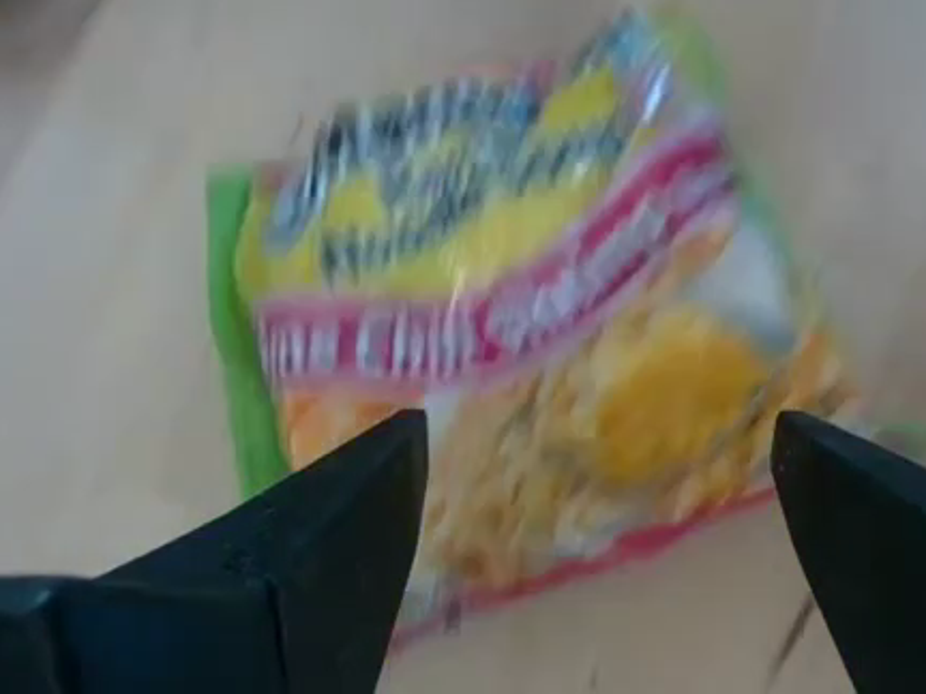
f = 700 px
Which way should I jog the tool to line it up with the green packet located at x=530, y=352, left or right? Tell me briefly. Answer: left
